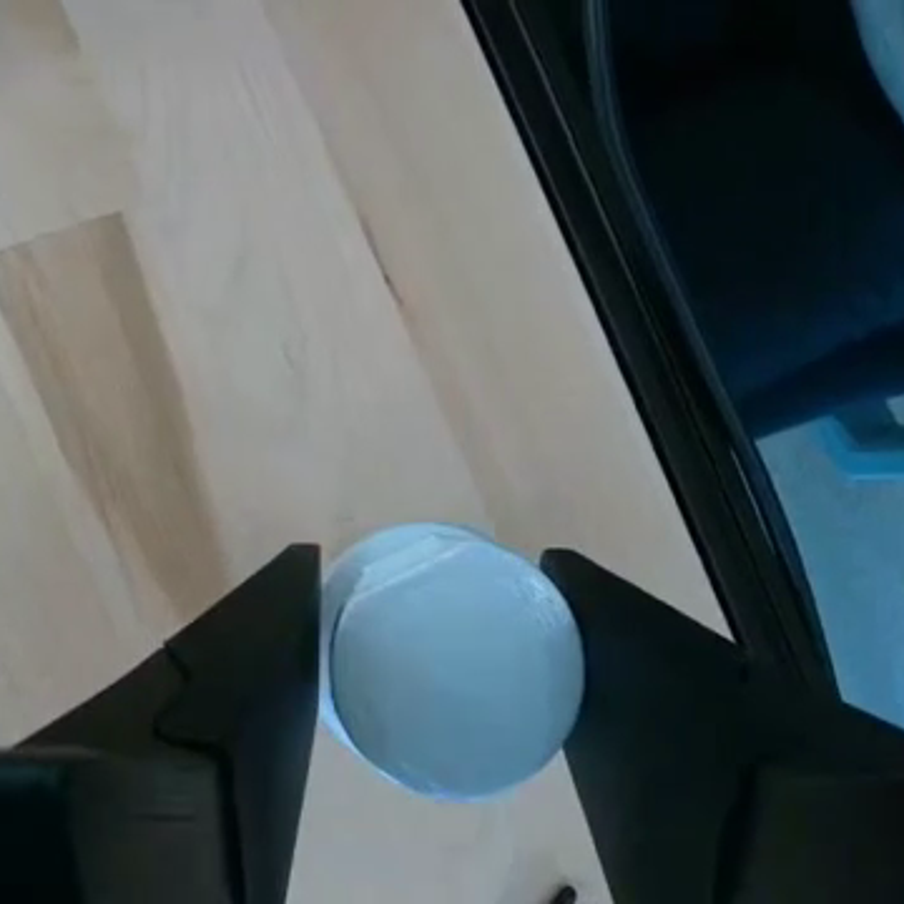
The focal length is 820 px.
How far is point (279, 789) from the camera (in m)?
0.078
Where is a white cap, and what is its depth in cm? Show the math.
Position in the image: (448, 659)
Opposite edges: (452, 526), (452, 799)
Apparent size = 799 - 526 = 273 px
Actual size: about 2.9 cm
Depth = focal length * actual size / apparent size = 820 * 2.9 / 273 = 8.7 cm
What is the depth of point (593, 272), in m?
0.210
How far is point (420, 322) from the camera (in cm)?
19.5
